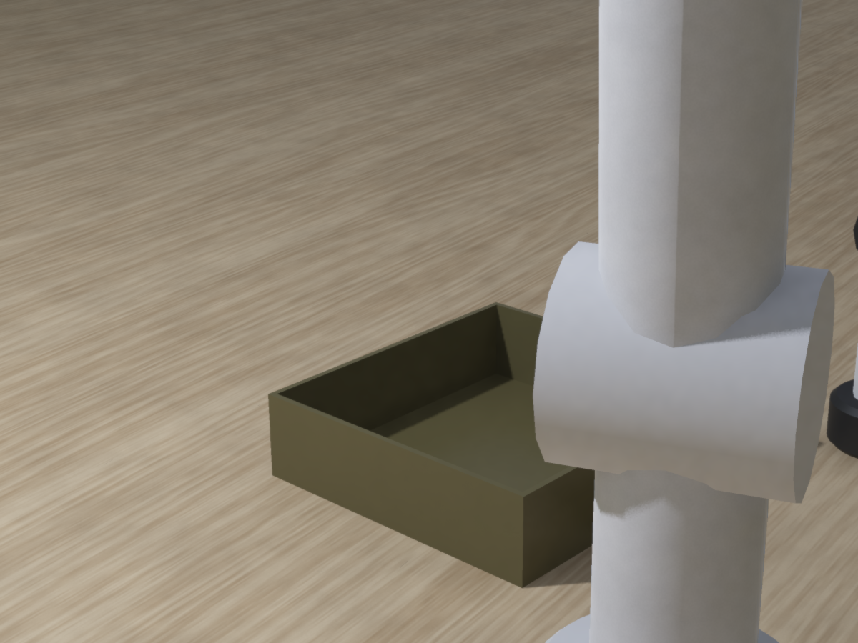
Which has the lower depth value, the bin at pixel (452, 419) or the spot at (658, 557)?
the spot at (658, 557)
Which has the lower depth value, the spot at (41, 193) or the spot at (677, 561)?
the spot at (677, 561)
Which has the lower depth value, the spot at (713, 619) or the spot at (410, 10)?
the spot at (713, 619)
